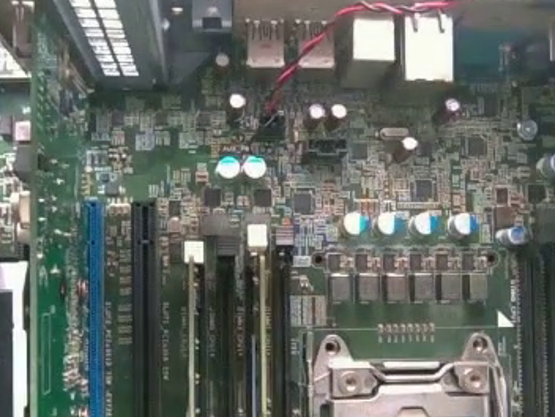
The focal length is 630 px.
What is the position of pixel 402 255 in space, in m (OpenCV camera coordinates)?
(0.047, 0.018, 0.237)

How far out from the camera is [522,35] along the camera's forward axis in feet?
0.79

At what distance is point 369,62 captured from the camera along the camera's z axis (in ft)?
0.72

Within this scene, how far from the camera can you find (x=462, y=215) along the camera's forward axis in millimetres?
234

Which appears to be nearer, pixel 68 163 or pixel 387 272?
pixel 68 163

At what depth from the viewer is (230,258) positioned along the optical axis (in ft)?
0.71

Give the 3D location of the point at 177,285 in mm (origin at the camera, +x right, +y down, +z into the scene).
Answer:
(-37, 28, 227)

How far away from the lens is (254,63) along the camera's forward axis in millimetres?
226

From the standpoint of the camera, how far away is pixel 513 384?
0.23m

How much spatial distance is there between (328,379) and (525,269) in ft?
0.28

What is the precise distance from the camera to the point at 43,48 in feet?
0.55

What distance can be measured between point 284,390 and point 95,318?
7.2cm

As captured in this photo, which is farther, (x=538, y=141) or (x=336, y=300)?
(x=538, y=141)

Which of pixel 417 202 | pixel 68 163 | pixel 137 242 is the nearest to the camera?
pixel 68 163

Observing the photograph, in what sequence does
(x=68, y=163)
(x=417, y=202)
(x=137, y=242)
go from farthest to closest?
(x=417, y=202), (x=137, y=242), (x=68, y=163)

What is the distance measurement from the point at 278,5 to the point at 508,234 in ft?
0.38

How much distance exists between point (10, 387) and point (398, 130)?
6.38 inches

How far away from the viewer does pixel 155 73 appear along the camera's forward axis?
0.22 m

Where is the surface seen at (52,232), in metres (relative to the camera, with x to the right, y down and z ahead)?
(-0.061, 0.007, 0.168)

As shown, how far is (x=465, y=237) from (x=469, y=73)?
0.06 metres

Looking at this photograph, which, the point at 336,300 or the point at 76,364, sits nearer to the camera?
the point at 76,364

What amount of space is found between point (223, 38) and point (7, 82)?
80mm

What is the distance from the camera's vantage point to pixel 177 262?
228 mm
